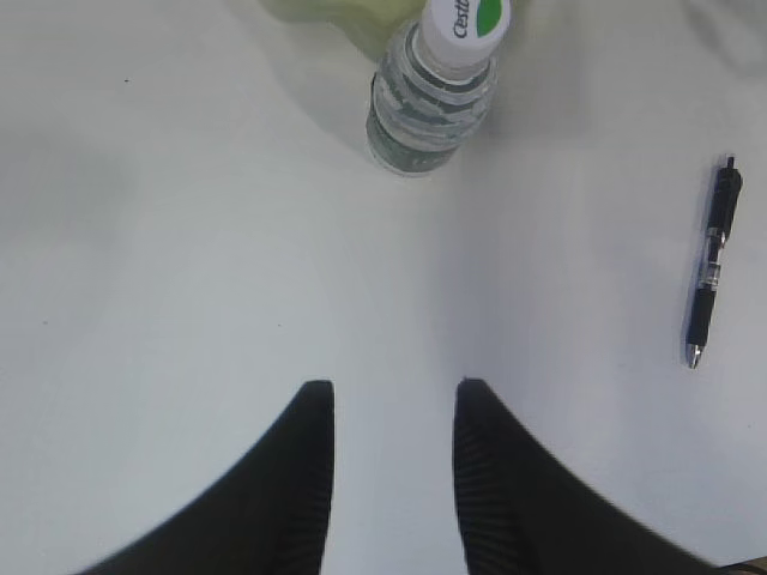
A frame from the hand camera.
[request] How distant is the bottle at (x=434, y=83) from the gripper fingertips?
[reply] approximately 18.0cm
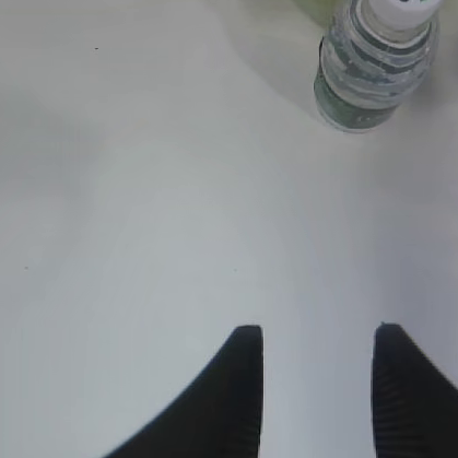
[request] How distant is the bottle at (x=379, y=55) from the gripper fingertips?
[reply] approximately 18.4cm
